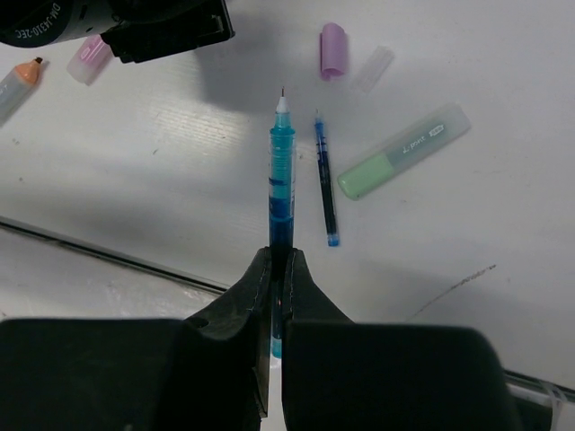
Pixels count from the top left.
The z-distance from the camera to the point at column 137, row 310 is 0.355 meters.
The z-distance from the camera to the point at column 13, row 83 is 0.357 meters.
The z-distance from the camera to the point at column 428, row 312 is 0.312 meters.
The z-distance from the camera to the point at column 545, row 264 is 0.294 meters.
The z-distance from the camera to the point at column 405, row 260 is 0.313 meters.
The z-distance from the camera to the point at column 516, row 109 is 0.291 meters.
